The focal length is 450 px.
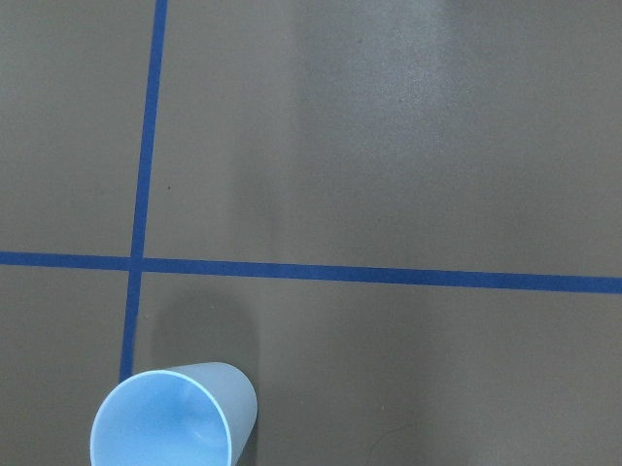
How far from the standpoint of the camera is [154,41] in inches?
13.70

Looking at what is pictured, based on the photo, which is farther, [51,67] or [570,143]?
[51,67]

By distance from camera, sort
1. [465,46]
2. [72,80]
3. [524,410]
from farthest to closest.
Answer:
[72,80]
[465,46]
[524,410]

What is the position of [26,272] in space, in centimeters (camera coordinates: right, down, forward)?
(-21.7, 3.0, 34.4)

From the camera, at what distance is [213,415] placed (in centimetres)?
30.9

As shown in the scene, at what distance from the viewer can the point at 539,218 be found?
0.952 feet

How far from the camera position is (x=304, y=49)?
1.076ft

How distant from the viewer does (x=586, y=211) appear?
0.940ft

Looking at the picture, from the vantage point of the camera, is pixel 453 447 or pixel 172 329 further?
pixel 172 329

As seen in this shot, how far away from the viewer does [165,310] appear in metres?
0.32

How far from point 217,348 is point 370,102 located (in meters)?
0.20

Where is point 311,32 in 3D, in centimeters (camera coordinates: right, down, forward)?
(0.1, -14.6, 32.8)

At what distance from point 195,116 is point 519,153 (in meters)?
0.23

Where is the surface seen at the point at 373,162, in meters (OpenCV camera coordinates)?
(0.044, -0.048, 0.311)

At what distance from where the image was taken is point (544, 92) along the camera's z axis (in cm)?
29.8

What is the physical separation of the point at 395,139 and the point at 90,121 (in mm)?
233

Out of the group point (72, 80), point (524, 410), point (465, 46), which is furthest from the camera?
point (72, 80)

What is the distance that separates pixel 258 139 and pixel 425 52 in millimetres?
132

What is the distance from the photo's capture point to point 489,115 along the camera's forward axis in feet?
0.99

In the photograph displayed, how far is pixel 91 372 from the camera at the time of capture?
327mm

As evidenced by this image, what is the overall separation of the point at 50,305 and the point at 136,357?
81 millimetres

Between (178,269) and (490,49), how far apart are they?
0.27 meters

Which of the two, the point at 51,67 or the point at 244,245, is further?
the point at 51,67
